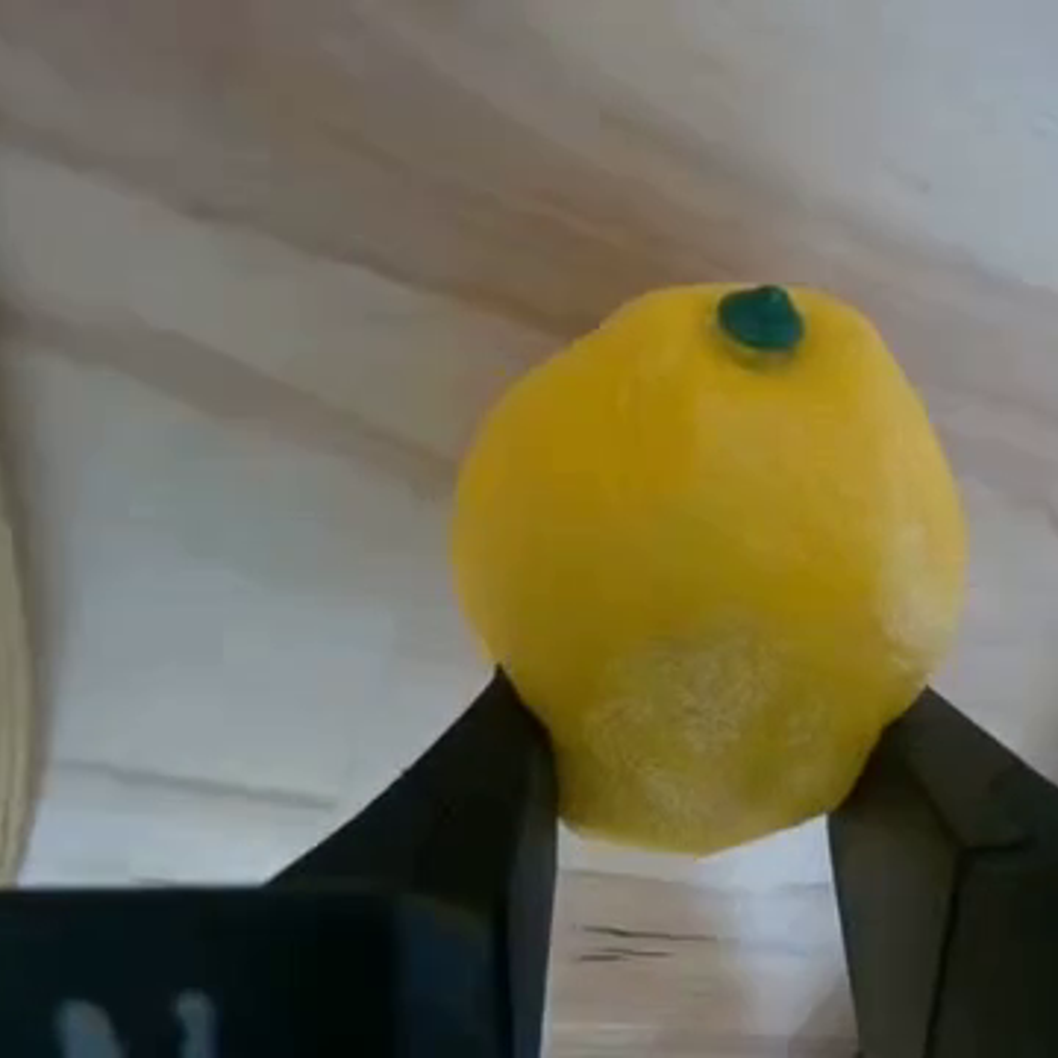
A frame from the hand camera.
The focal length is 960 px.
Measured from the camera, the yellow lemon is 3 inches away.
